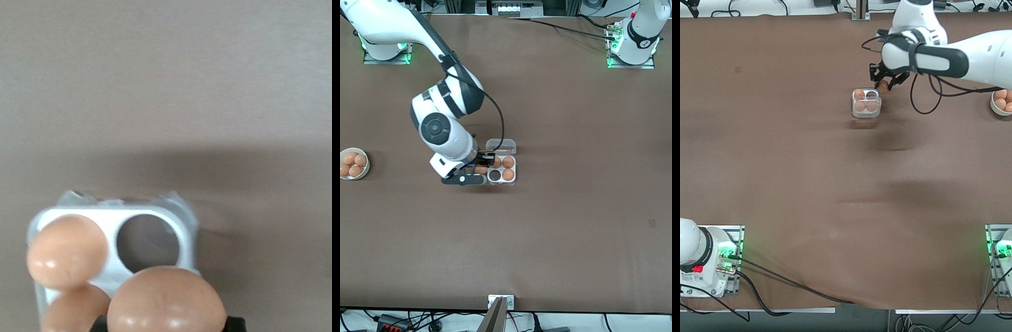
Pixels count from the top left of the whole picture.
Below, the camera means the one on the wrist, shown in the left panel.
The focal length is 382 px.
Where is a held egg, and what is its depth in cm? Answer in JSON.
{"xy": [167, 317], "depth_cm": 13.3}
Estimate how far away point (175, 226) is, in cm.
21.7
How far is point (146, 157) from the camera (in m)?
0.248
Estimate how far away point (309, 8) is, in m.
0.212
